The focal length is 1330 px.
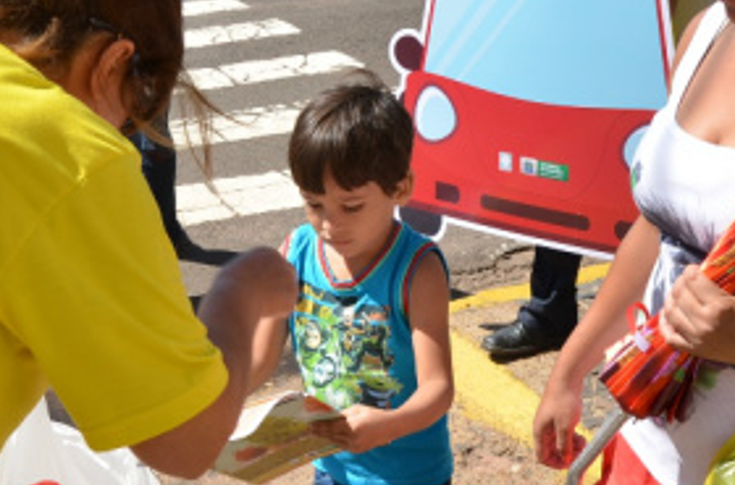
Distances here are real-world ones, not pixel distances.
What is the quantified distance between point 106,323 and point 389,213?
1177 mm

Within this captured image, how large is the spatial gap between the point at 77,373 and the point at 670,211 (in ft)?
3.23

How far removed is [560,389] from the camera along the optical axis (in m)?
2.31

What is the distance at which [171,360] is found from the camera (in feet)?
4.67

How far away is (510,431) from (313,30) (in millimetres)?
5669

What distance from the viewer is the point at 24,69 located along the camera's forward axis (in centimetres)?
144

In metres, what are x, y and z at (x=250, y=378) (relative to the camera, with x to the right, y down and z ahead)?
(-0.16, 0.19, 1.85)

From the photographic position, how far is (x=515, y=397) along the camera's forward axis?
418 centimetres

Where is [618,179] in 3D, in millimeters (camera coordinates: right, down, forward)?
(693, -174, 3646)

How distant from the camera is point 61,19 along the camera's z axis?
1556 millimetres

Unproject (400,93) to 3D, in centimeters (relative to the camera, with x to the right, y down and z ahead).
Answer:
(10, -46, 405)

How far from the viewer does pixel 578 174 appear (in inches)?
145

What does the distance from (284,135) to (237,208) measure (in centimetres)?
106

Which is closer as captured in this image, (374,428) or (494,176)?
(374,428)

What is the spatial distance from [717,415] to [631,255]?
0.37 m

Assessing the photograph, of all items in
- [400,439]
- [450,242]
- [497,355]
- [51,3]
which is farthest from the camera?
[450,242]

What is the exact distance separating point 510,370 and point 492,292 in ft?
2.46

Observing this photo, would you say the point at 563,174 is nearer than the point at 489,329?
Yes

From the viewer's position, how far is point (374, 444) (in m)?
2.29

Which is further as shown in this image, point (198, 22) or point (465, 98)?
point (198, 22)

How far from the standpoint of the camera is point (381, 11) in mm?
9672

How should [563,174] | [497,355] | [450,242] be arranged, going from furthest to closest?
[450,242] > [497,355] > [563,174]

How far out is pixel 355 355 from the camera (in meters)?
2.52
